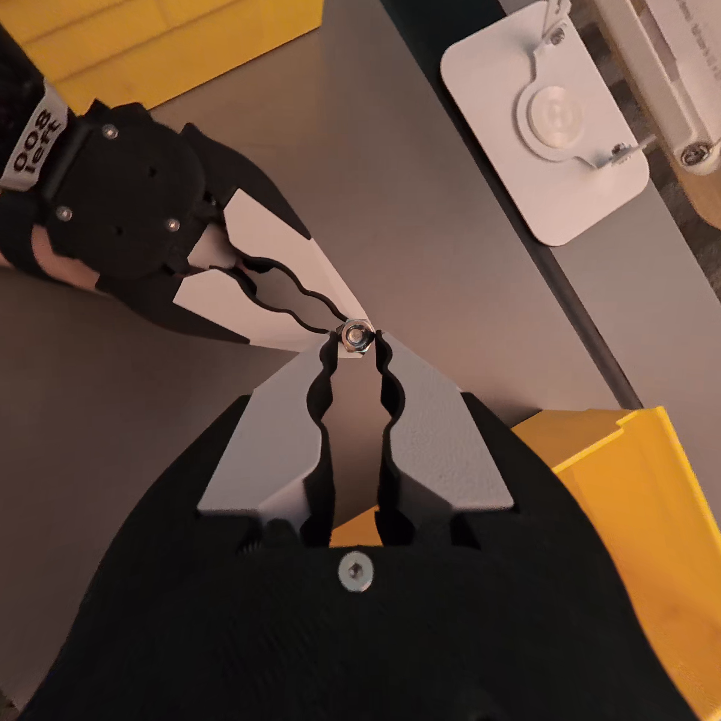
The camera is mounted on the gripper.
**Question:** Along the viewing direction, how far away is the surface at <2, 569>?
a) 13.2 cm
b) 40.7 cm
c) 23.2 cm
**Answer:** c

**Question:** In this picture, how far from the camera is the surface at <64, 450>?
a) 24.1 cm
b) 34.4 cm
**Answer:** a

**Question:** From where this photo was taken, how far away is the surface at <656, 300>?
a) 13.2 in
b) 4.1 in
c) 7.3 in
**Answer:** a

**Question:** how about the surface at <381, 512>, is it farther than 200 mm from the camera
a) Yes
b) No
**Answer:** a

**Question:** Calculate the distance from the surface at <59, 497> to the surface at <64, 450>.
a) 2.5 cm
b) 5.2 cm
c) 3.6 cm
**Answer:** c

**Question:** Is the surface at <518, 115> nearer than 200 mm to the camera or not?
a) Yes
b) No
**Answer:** b

